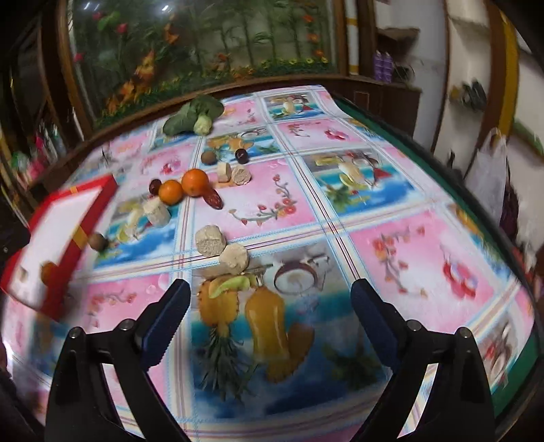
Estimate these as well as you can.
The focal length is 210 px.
more distant: the surface at <188, 304> or the surface at <393, 113>: The surface at <393, 113>
range delta the surface at <176, 118> minus the surface at <253, 140>: 4.9 centimetres
the surface at <295, 400> range from camera: 8.9 centimetres
distant one of the surface at <300, 92>, the surface at <363, 183>: The surface at <300, 92>
distance between the surface at <188, 304> and the surface at <300, 92>: 51.4 centimetres
